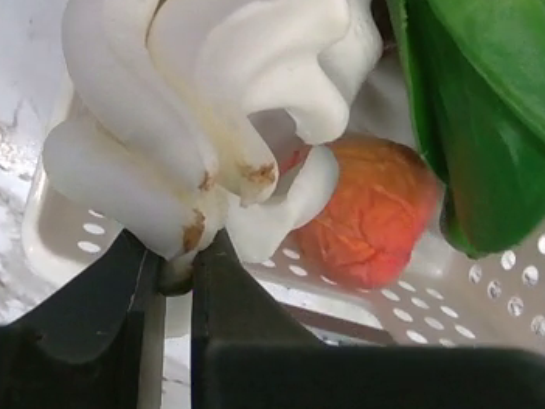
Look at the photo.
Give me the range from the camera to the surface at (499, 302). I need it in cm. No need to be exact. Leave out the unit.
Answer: 28
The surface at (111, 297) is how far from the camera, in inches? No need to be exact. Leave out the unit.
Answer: 4
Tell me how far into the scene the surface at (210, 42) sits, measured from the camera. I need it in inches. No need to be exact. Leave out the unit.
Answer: 5
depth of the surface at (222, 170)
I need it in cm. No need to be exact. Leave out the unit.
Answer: 12
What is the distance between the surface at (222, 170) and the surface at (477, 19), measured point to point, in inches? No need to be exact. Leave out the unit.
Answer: 3
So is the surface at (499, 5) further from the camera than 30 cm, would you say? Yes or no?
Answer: no
